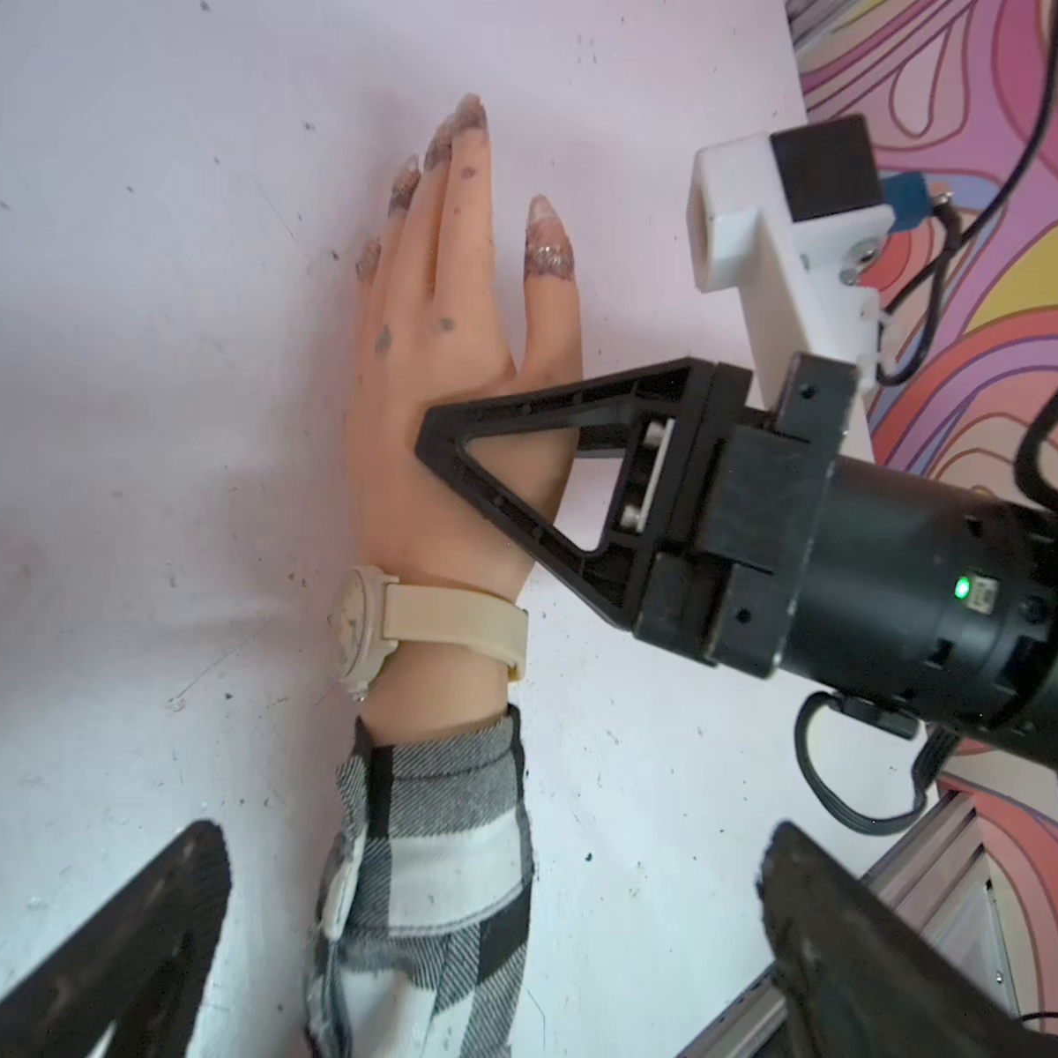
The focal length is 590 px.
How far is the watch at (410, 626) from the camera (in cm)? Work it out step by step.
Real span ≈ 5.9 cm
Endpoints: (336, 636), (526, 612)
Apparent span = √((526 - 336)² + (636 - 612)²) = 192 px
Depth = focal length · real span / apparent span = 590 · 5.9 / 192 = 18.1 cm
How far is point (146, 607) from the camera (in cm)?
18.4
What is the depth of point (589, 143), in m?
0.352
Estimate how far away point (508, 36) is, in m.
0.324
